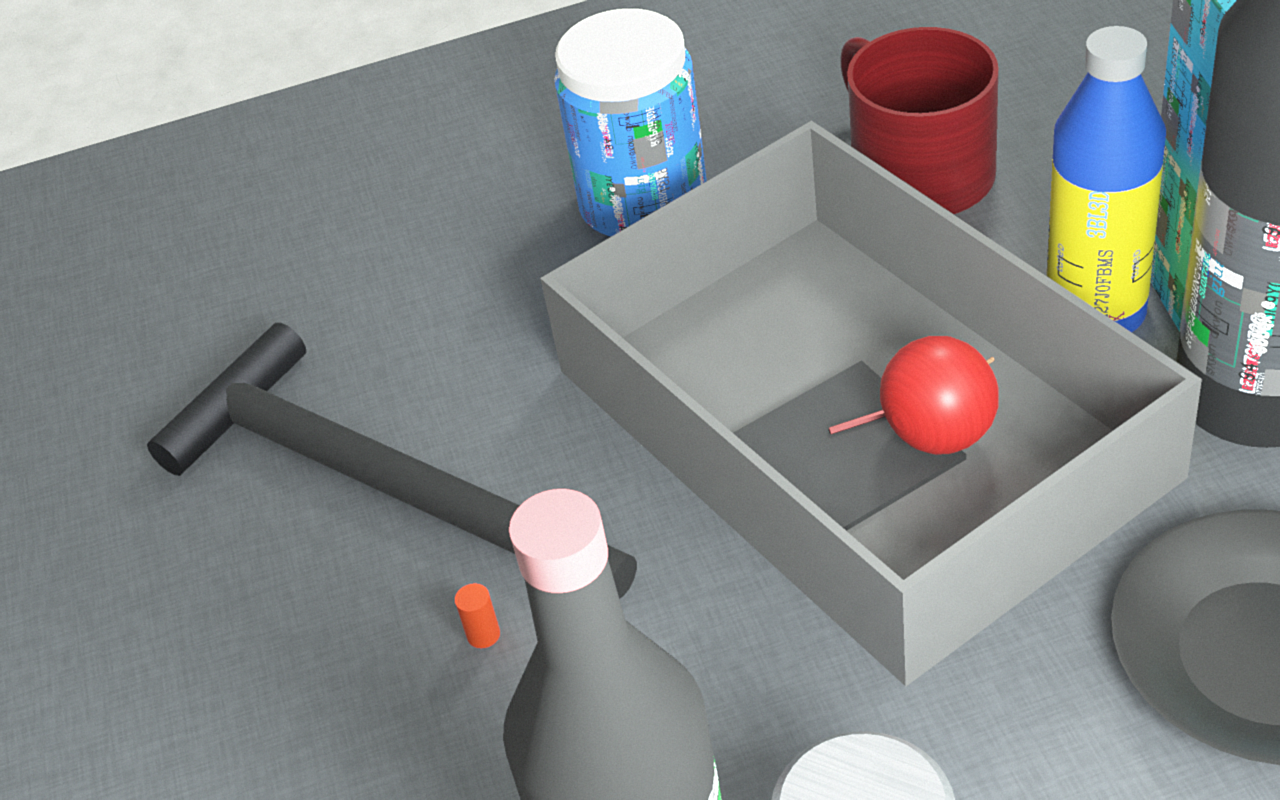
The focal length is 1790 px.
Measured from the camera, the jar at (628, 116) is 1061mm away.
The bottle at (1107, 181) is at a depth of 944mm.
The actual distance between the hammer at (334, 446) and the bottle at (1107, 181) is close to 447mm.
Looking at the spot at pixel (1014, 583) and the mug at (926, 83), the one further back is the mug at (926, 83).
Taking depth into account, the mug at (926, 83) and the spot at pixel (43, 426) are 591mm apart.
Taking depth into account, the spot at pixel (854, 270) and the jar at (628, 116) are 166mm apart.
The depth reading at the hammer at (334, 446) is 1012mm.
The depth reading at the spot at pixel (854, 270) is 1089mm.
